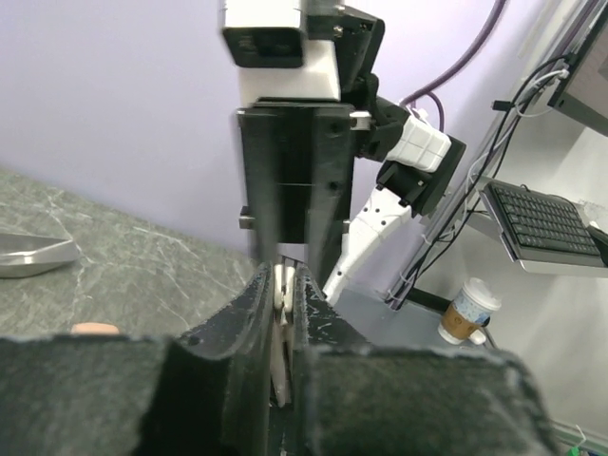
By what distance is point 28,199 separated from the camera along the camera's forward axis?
2.381 feet

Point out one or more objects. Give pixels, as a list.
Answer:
- thin cream strip (289, 287)

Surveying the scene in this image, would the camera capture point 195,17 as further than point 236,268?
No

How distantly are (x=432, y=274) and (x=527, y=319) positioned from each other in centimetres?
30.2

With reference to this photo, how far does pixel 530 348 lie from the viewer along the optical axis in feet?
3.404

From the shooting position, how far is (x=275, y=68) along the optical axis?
21.1 cm

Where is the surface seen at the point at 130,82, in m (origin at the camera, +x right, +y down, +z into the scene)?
(-0.336, -0.289, 0.719)

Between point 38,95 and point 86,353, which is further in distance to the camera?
point 38,95

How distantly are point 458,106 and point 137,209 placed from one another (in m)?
0.717

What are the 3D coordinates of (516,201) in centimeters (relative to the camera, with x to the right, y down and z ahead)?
(37.0, -5.0, 64.0)

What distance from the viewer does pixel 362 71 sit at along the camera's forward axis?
298 mm

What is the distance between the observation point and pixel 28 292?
21.79 inches

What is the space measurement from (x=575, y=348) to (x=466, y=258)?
0.434m

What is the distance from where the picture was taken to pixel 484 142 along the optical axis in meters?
0.708

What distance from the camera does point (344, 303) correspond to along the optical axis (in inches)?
32.53

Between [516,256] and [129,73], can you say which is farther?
[129,73]

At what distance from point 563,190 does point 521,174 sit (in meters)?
0.109

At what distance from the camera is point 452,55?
0.672 m
